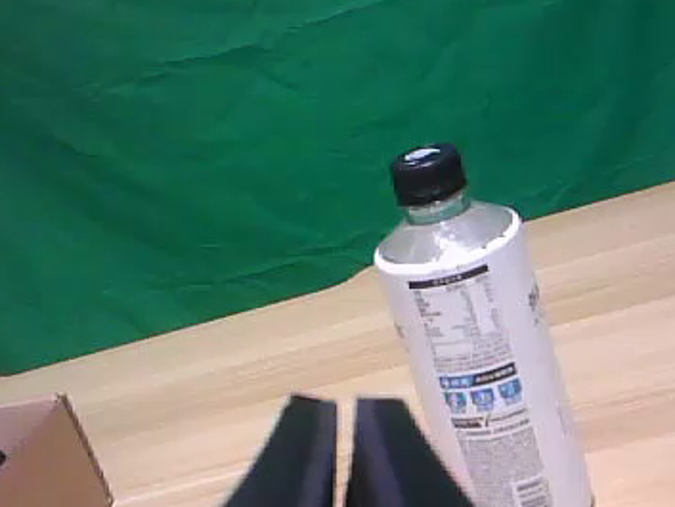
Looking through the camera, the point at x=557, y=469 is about 421 mm away.
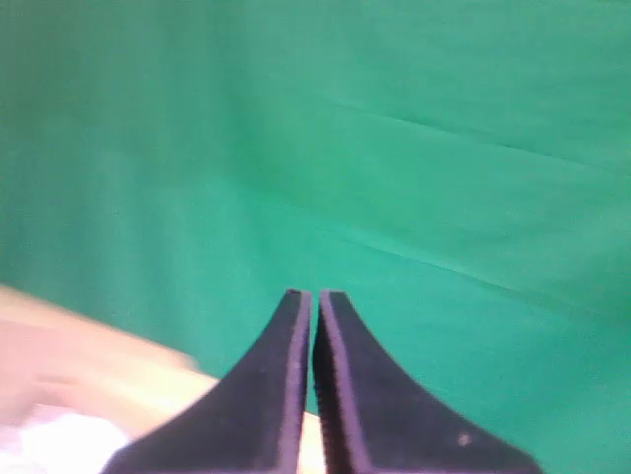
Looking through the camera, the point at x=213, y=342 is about 774 mm away.
